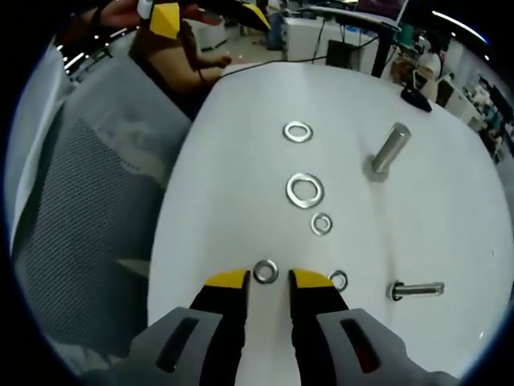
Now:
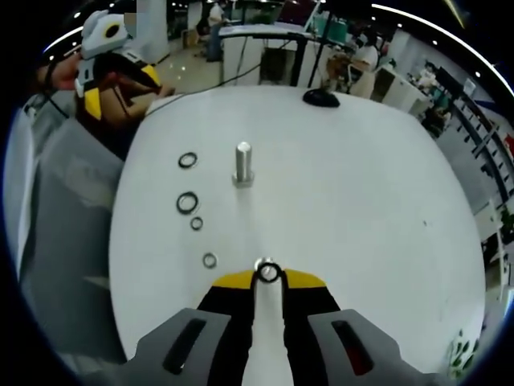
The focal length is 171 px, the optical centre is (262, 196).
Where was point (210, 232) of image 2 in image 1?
[337, 237]
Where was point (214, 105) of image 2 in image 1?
[312, 79]
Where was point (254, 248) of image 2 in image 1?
[387, 265]
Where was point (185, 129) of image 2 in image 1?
[282, 96]
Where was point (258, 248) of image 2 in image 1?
[390, 266]
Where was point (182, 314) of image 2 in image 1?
on the gripper
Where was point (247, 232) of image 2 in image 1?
[382, 242]
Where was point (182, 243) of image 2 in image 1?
[293, 250]
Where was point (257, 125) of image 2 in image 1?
[369, 111]
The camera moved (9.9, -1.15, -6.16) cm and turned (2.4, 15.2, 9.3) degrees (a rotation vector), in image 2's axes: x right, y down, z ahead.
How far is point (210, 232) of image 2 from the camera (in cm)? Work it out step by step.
Same point in image 1: (337, 237)
Lens distortion: too large to triangulate
Depth ≈ 20.7 cm
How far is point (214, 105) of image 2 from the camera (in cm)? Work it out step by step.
Same point in image 1: (312, 79)
Lens distortion: too large to triangulate
Depth ≈ 34.9 cm
